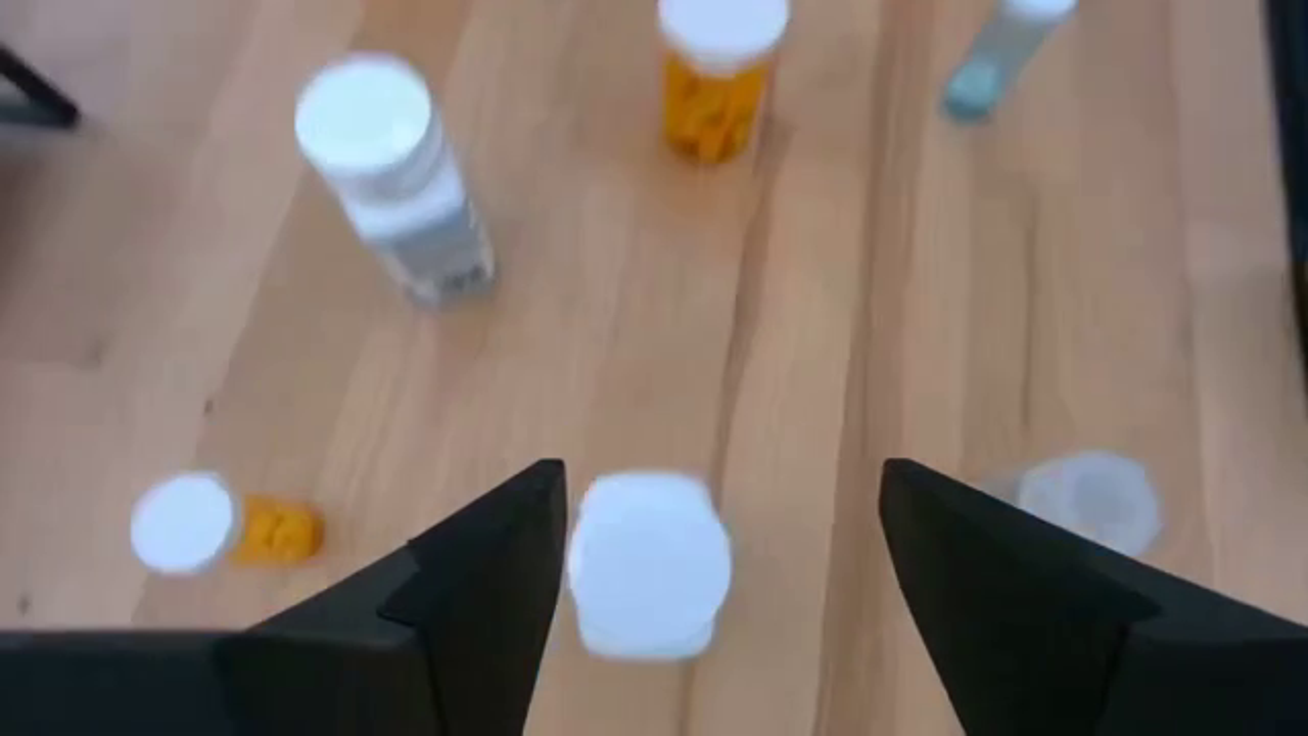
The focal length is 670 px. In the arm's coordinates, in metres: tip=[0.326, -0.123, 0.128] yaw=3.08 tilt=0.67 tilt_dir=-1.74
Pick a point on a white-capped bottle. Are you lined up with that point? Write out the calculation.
White-capped bottle: at (648, 567)
Where the gripper would land if it went straight down: (683, 523)
Gap right in the picture ≈ -0.008 m
Gap up in the picture ≈ -0.011 m
Picture right, in the arm's axes = (cos(yaw), sin(yaw)) = (cos(3.08), sin(3.08)) = (-0.998, 0.062)
Picture up, in the arm's axes = (-sin(yaw), cos(yaw)) = (-0.062, -0.998)
Move = gap right × picture right + gap up × picture up = -0.008 × (-0.998, 0.062) + (-0.011) × (-0.062, -0.998) = (0.009, 0.010) m
Goal = tip + move = (0.326, -0.123) + (0.009, 0.010) = (0.335, -0.113) m
Distance to move = √(0.009² + 0.010²) = 0.013 m
Lined up (within 0.02 m)? 0.013 < 0.02, so yes
